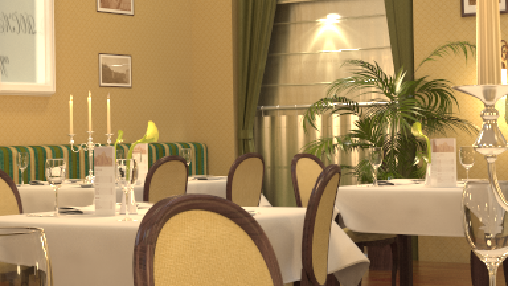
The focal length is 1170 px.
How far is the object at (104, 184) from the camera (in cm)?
471.0
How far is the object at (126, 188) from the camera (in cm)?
437.7
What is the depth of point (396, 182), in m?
7.06
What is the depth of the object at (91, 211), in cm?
491.1
